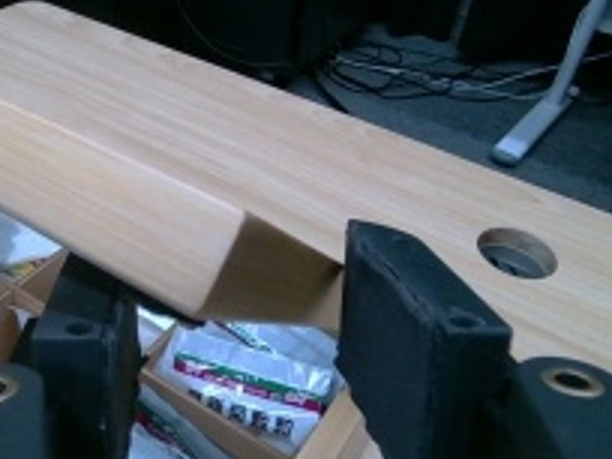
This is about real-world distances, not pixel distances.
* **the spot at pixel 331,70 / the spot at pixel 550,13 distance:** 0.77 metres
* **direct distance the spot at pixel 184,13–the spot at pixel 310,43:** 0.37 metres
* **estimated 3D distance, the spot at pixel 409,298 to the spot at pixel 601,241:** 0.44 metres
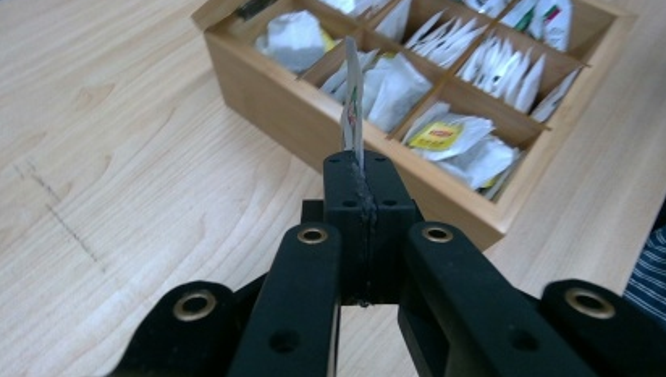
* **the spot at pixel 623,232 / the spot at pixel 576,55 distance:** 0.14 metres
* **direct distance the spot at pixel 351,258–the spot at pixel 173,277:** 0.19 metres
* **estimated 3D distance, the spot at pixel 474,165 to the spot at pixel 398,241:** 0.15 metres
